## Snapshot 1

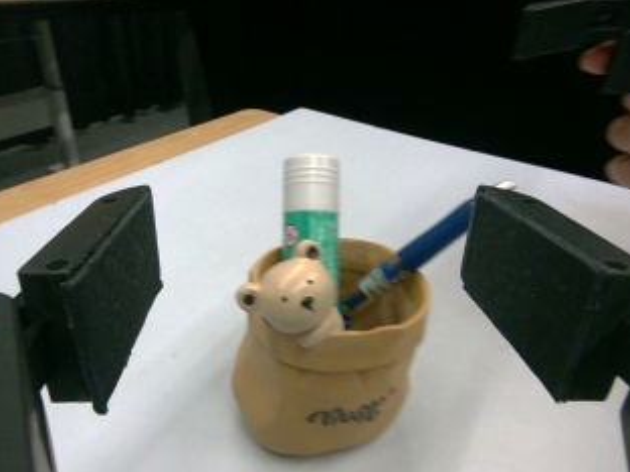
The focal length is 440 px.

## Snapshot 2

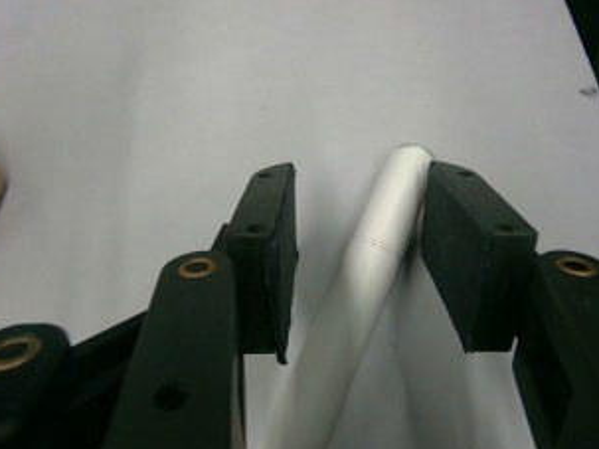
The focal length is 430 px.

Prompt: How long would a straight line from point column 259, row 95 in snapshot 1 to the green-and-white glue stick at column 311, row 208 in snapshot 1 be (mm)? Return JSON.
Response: {"value_mm": 1346}

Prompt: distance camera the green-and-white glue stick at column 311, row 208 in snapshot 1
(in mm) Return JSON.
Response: {"value_mm": 192}

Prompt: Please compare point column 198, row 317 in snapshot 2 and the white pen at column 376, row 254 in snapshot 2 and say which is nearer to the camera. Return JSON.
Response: {"value": "point column 198, row 317 in snapshot 2"}

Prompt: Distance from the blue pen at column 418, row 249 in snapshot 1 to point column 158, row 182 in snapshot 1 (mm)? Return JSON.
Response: {"value_mm": 313}

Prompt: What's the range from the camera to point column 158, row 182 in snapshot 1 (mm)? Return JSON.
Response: {"value_mm": 426}

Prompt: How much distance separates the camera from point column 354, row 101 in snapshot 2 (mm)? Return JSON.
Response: {"value_mm": 125}

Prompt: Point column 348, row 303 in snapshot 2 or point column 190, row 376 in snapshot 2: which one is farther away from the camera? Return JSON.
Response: {"value": "point column 348, row 303 in snapshot 2"}

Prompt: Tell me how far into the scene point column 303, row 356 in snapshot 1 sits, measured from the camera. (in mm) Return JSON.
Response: {"value_mm": 169}

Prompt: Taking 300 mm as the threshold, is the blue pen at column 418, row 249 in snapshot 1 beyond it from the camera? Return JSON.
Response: {"value": false}

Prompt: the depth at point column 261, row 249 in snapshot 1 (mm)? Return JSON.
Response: {"value_mm": 343}

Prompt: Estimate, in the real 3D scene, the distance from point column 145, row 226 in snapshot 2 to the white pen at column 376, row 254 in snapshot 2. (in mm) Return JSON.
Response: {"value_mm": 64}

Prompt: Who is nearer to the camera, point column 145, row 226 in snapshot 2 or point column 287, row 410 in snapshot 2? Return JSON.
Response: {"value": "point column 287, row 410 in snapshot 2"}

